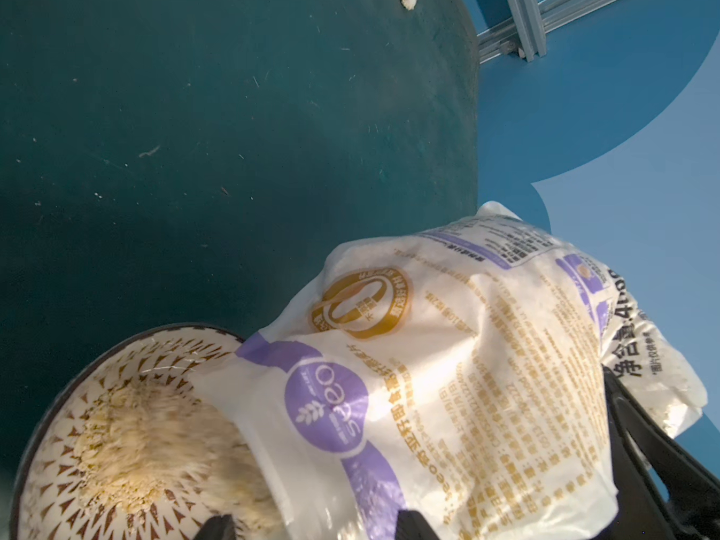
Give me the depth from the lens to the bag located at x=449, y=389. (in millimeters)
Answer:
That's 111 mm.
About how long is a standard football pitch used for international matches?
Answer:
It is usually between 100 and 110 metres long.
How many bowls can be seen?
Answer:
One bowl
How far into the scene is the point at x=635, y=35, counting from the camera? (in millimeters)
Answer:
Its depth is about 620 mm.
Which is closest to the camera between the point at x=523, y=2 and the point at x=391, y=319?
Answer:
The point at x=391, y=319, it seems.
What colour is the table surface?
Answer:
Dark green
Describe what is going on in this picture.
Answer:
Flaky, oat-like food is being poured from a white plastic bag into a patterned bowl on a dark table.
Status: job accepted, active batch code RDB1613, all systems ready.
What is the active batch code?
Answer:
RDB1613
